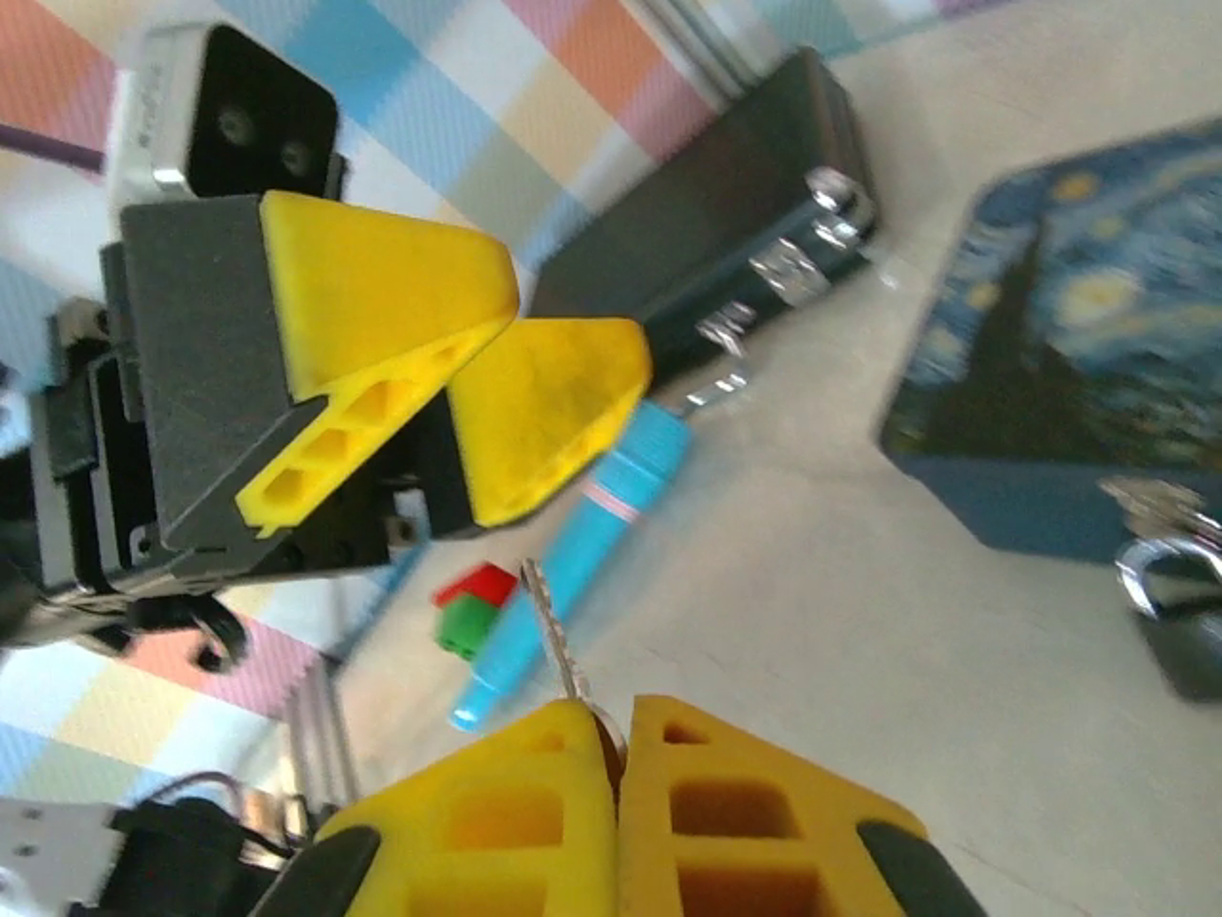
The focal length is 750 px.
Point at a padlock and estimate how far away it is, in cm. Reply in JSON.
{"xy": [1180, 621], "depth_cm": 20.7}
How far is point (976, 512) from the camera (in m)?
0.27
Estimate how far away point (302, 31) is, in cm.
62.6
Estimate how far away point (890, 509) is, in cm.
33.8
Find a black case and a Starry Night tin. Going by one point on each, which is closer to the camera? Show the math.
Black case: at (718, 201), depth ≈ 48.7 cm
Starry Night tin: at (1079, 363), depth ≈ 22.1 cm
Compare the depths: 22.1 < 48.7
Closer to the camera: Starry Night tin
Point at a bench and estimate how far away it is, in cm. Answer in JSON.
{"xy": [858, 572], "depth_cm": 33.3}
